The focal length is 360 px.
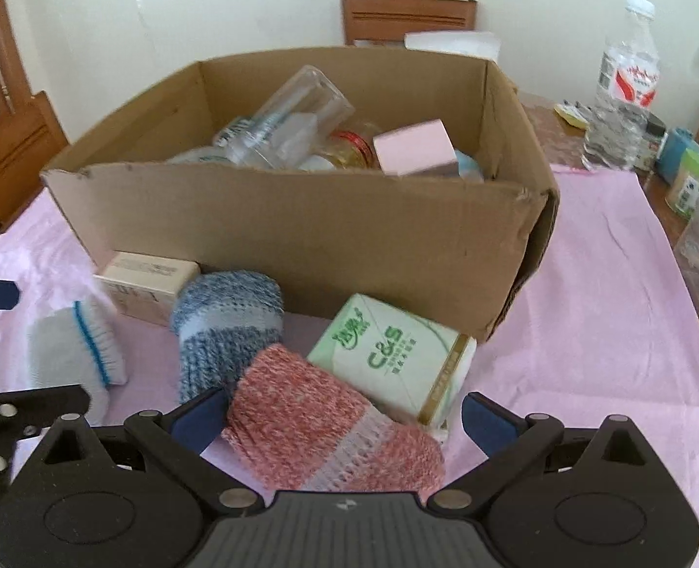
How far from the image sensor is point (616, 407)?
0.524ft

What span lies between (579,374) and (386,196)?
15.5cm

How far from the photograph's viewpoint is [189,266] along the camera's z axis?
19.2 centimetres

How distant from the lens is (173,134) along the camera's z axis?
300 millimetres

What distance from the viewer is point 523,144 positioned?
158mm

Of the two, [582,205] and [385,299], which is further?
[582,205]

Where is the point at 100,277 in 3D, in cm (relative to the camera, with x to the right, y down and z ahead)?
(-16.0, -0.7, 19.5)

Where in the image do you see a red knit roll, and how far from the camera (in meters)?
[319,428], 0.119 meters

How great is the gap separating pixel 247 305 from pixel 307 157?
14.4 centimetres

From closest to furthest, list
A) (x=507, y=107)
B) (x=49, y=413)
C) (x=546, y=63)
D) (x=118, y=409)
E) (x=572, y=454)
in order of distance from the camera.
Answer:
(x=572, y=454) < (x=49, y=413) < (x=118, y=409) < (x=507, y=107) < (x=546, y=63)

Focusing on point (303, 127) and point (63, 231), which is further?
point (63, 231)

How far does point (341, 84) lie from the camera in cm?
30.2

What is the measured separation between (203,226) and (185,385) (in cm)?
7.9

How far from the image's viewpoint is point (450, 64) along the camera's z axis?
26.5cm

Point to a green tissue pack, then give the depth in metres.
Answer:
(392, 353), 0.152 metres

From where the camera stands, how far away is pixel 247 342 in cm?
16.3

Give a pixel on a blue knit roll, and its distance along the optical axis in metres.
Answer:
[227,326], 0.162 metres

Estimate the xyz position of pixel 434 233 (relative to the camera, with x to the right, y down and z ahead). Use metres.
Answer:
(0.034, -0.020, 0.141)

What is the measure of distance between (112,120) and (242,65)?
0.143m

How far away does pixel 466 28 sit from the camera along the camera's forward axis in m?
0.815
